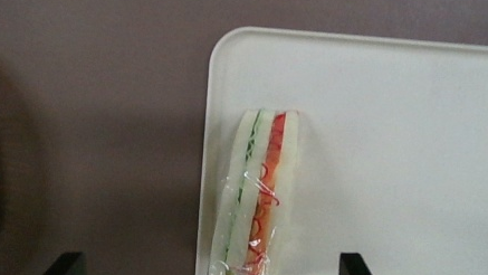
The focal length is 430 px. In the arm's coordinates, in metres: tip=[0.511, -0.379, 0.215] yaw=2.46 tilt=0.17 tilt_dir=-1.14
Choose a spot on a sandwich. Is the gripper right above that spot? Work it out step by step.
Sandwich: at (255, 198)
Spot straight below the gripper: (279, 156)
Gap right in the picture ≈ -0.019 m
Gap up in the picture ≈ -0.032 m
Picture right, in the arm's axes = (cos(yaw), sin(yaw)) = (cos(2.46), sin(2.46)) = (-0.777, 0.630)
Picture up, in the arm's axes = (-sin(yaw), cos(yaw)) = (-0.630, -0.777)
Move = gap right × picture right + gap up × picture up = -0.019 × (-0.777, 0.630) + (-0.032) × (-0.630, -0.777) = (0.035, 0.013) m
New position = tip + move = (0.511, -0.379) + (0.035, 0.013) = (0.546, -0.366) m
Distance to move = √(0.035² + 0.013²) = 0.037 m
Lined up (within 0.02 m)? 0.037 ≥ 0.02, so no
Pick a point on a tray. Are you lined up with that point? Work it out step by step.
Tray: at (436, 177)
Spot straight below the gripper: (279, 156)
Gap right in the picture ≈ 0.129 m
Gap up in the picture ≈ -0.019 m
Picture right, in the arm's axes = (cos(yaw), sin(yaw)) = (cos(2.46), sin(2.46)) = (-0.777, 0.630)
Picture up, in the arm's axes = (-sin(yaw), cos(yaw)) = (-0.630, -0.777)
Move = gap right × picture right + gap up × picture up = 0.129 × (-0.777, 0.630) + (-0.019) × (-0.630, -0.777) = (-0.088, 0.096) m
New position = tip + move = (0.511, -0.379) + (-0.088, 0.096) = (0.423, -0.283) m
Distance to move = √((-0.088)² + 0.096²) = 0.130 m
Lined up (within 0.02 m)? 0.130 ≥ 0.02, so no
